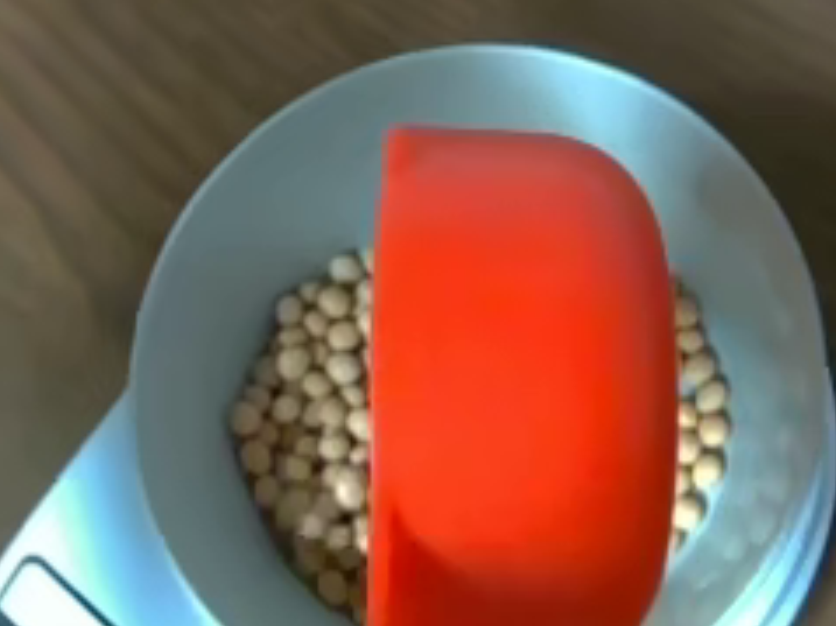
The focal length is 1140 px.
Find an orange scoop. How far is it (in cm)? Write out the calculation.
Position in the image: (519, 351)
Edge pixels: (377, 425), (674, 432)
Size in the image = √((674 - 377)² + (432 - 425)²) = 297 px
Real size ≈ 2.7 cm
Distance from the camera = focal length · real size / size in the image = 1140 · 2.7 / 297 = 10.4 cm
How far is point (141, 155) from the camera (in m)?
0.32
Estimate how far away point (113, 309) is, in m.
0.31
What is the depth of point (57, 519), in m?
0.28
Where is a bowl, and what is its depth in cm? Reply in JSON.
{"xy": [278, 211], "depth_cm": 22.5}
